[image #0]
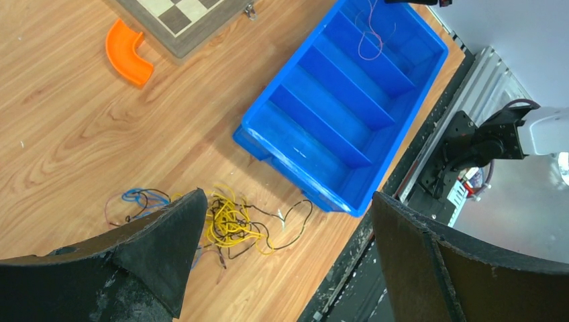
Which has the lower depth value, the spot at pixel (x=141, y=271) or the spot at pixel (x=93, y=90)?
the spot at pixel (x=141, y=271)

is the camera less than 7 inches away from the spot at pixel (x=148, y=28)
no

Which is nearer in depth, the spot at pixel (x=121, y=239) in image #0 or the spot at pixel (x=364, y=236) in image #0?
the spot at pixel (x=121, y=239) in image #0

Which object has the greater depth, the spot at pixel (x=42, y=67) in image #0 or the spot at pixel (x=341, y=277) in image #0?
the spot at pixel (x=341, y=277) in image #0

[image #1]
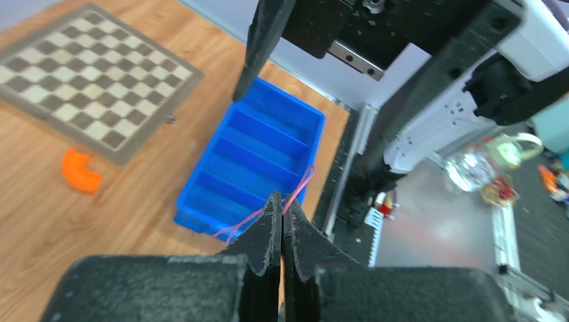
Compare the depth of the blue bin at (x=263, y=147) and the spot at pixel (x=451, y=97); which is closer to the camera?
the spot at pixel (x=451, y=97)

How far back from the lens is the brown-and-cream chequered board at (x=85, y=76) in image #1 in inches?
about 22.5 inches

